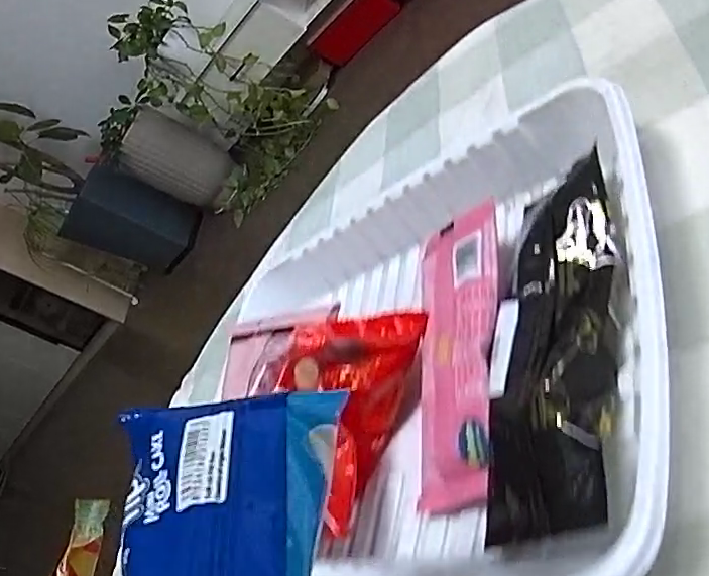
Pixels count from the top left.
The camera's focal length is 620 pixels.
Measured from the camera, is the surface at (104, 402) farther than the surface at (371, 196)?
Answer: yes
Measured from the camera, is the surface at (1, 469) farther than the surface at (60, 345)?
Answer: yes
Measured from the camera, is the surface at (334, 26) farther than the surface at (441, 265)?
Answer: yes
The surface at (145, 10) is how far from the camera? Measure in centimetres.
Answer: 186 centimeters
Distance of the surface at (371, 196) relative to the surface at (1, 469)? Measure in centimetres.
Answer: 521 centimeters
